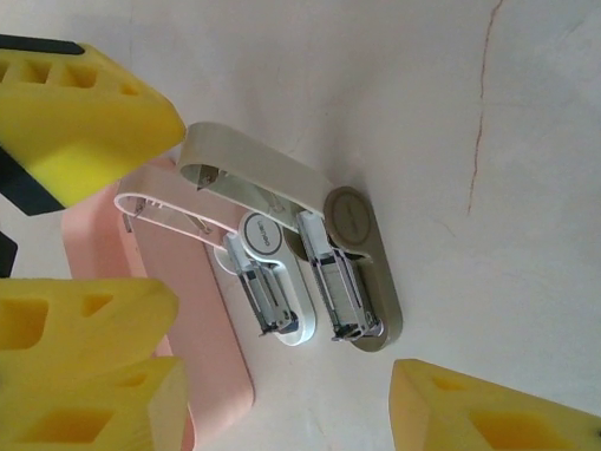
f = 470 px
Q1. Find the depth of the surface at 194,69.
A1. 26.0 centimetres.

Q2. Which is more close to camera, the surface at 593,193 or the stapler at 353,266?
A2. The surface at 593,193.

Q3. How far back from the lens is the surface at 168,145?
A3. 14.2 centimetres.

